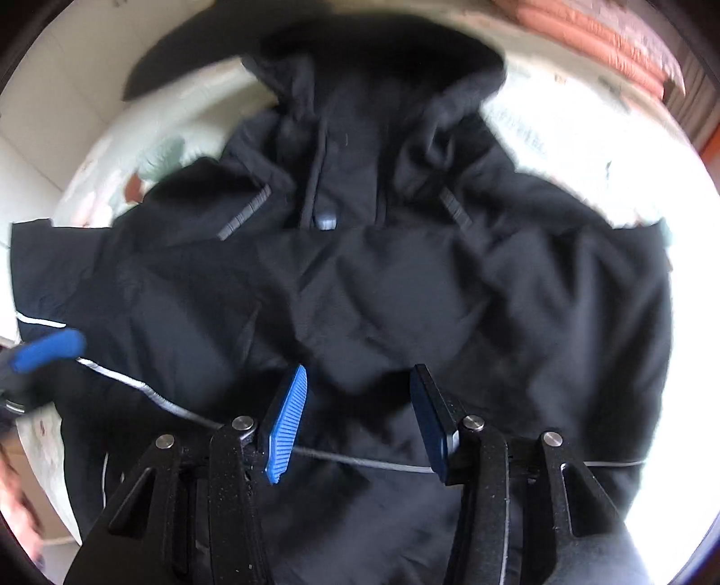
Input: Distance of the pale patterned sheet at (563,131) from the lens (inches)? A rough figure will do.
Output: 8 inches from the camera.
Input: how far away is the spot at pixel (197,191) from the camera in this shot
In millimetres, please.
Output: Close to 166 millimetres.
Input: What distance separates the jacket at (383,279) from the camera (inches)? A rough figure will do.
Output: About 5 inches from the camera.
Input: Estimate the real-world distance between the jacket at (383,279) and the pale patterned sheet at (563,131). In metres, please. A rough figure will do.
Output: Just about 0.29 metres.
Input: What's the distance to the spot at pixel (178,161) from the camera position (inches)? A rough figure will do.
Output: Maybe 10 inches.
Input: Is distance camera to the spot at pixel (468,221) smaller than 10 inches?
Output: Yes.
